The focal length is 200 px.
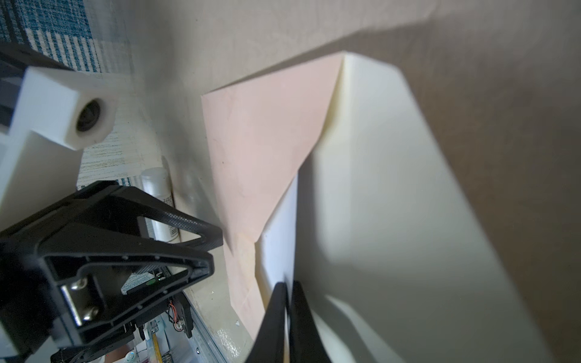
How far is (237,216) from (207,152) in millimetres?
49

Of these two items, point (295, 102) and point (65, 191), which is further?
point (65, 191)

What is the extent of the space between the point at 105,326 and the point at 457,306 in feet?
0.58

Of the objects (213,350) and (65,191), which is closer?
(65,191)

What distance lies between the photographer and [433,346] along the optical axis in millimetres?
62

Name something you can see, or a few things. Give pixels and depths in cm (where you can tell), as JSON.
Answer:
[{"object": "letter", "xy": [278, 226], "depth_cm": 9.7}, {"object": "peach-pink envelope", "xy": [261, 141], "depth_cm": 9.2}, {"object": "small white tube", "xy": [159, 194]}]

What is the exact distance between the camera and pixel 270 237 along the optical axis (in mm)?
105

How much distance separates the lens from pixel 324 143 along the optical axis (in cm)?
7.1

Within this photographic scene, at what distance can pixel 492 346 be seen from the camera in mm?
52

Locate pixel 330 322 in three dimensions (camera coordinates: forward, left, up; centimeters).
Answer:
(9.3, -2.0, -6.2)

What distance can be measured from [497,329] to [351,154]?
0.05 metres

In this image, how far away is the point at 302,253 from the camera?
0.10m

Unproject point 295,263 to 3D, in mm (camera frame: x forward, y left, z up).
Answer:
(101, -4, -39)

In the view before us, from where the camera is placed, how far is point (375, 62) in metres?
0.05

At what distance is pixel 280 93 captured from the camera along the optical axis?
0.08 m

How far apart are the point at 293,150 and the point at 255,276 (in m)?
0.09

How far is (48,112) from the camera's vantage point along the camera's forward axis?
96 millimetres

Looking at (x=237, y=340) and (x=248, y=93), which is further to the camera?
(x=237, y=340)
